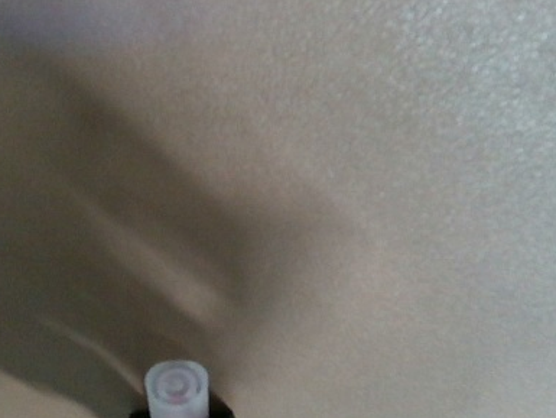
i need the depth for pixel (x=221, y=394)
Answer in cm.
14.0 centimeters.

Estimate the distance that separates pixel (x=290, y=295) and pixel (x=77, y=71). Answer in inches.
2.5 inches.

